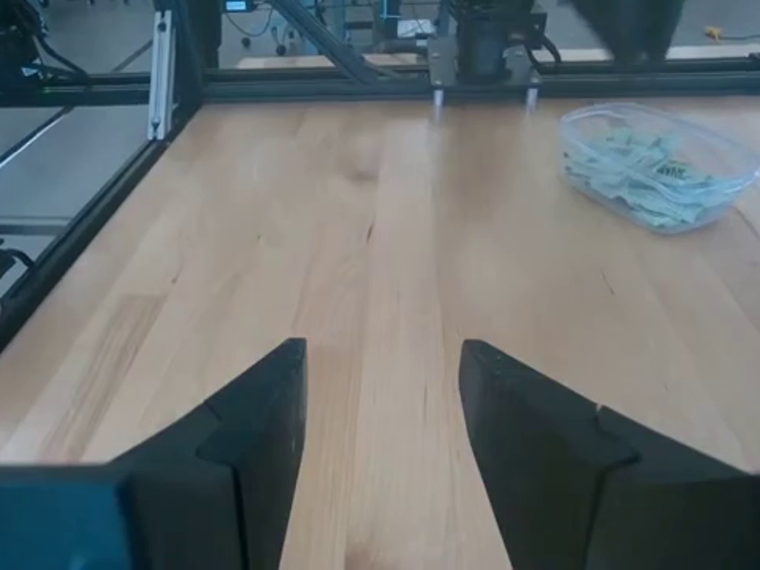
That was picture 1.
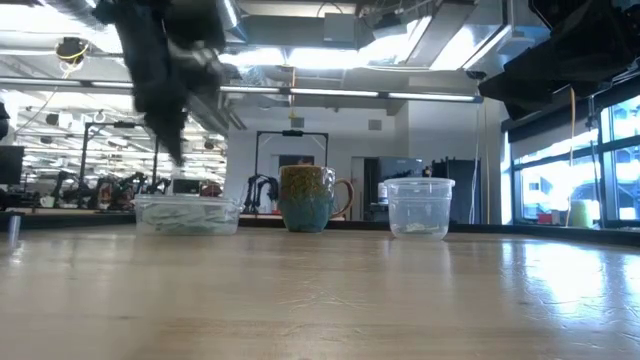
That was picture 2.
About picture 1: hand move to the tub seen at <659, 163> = 0.24 meters to the right; 0.00 meters up; 0.31 meters forward.
